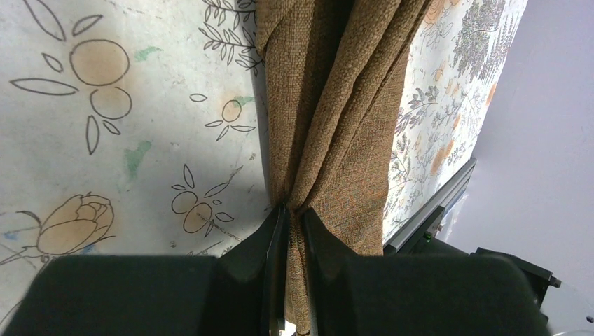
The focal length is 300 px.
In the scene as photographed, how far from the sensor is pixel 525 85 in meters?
0.528

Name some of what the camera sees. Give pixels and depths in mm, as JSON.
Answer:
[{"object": "fabric", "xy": [336, 106], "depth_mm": 121}]

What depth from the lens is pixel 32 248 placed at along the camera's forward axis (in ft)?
0.248

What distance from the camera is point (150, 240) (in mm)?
101

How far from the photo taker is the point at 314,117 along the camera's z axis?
0.124 meters

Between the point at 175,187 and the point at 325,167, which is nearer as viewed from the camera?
the point at 175,187

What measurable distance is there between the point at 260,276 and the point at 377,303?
4.0cm

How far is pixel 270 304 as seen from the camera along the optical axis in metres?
0.077

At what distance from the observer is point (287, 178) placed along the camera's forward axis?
0.432 ft

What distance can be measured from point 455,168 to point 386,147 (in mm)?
371

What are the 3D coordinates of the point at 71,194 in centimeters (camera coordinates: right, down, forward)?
(-5.9, 0.6, 7.8)

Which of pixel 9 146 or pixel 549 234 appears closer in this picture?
pixel 9 146

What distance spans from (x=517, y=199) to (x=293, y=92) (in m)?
0.664

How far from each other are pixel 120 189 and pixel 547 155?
2.234ft

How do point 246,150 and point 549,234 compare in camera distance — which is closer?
point 246,150

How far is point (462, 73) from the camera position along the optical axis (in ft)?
1.048

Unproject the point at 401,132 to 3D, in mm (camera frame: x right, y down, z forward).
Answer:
(83, -31, 243)

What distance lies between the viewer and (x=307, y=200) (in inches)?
5.46
